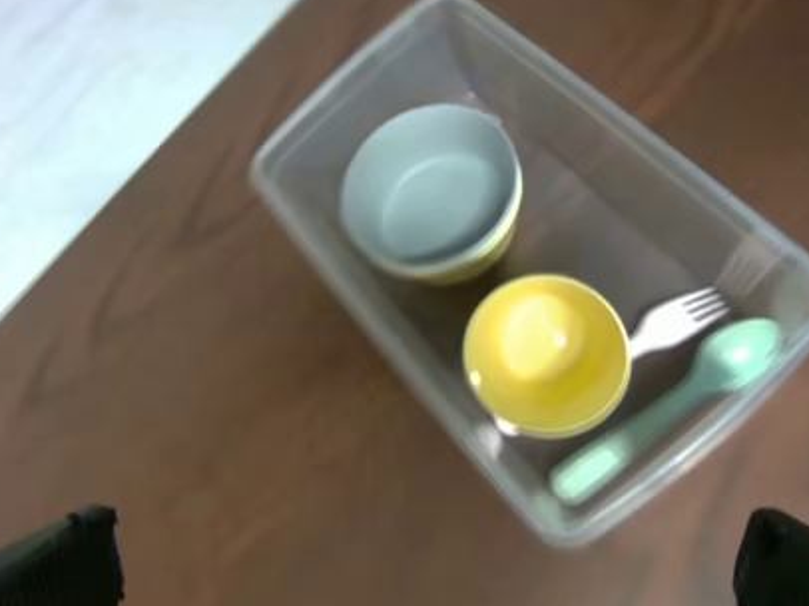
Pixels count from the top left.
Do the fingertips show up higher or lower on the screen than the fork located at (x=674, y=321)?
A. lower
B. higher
A.
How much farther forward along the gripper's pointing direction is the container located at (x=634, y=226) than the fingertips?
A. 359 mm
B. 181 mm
A.
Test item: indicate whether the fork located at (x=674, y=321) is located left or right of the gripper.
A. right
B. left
A.
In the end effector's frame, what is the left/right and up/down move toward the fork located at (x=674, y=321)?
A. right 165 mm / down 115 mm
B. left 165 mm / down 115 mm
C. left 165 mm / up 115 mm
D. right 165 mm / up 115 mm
A.
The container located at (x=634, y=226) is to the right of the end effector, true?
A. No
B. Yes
B.
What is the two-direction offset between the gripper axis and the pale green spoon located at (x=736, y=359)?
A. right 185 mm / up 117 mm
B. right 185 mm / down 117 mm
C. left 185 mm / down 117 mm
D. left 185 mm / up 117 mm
B.
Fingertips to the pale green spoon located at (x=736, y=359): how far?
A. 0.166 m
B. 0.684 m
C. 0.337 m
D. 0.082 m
C.
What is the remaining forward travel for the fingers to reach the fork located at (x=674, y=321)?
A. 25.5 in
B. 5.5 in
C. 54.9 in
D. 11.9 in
D.
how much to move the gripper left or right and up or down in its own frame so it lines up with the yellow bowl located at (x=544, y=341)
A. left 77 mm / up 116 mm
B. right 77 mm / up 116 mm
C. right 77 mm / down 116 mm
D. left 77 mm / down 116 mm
C.
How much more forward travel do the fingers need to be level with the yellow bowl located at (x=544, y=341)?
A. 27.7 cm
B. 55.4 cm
A.
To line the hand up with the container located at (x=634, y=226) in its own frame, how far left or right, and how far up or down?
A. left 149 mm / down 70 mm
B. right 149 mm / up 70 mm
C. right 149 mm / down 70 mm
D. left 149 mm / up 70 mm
C.
